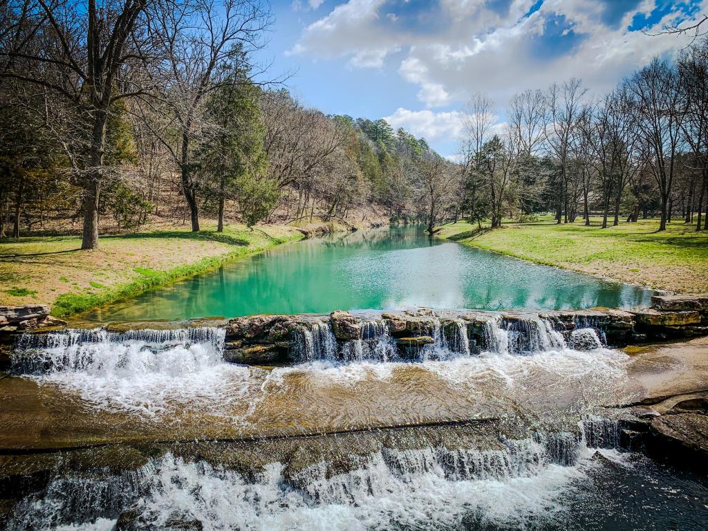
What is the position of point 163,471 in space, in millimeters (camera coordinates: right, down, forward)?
(-3146, 3409, 6125)

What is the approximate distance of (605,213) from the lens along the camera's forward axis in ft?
126

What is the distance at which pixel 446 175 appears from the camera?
181 ft

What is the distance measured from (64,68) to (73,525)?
2202cm

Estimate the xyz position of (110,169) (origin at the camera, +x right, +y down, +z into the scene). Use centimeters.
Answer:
(-1015, -403, 1548)

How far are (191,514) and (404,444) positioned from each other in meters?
3.61

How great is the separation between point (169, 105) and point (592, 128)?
45582mm

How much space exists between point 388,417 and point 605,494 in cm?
382

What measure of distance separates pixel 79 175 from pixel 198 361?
11716mm

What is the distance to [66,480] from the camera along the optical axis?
19.1 feet

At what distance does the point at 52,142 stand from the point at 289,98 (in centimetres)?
3817

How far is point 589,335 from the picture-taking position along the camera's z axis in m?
11.5

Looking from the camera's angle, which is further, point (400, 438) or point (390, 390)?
point (390, 390)

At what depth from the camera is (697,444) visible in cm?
673

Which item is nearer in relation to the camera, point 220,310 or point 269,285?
point 220,310

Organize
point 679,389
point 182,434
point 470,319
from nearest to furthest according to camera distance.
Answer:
1. point 182,434
2. point 679,389
3. point 470,319

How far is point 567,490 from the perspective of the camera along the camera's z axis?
629 cm

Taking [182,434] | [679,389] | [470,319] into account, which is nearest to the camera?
[182,434]

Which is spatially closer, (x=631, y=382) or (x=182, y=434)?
(x=182, y=434)

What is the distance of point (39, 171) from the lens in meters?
20.6

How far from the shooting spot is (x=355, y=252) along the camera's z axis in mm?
32062

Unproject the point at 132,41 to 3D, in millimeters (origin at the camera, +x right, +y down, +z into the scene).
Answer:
(-9897, -10020, 16562)

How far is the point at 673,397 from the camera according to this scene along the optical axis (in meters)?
8.15
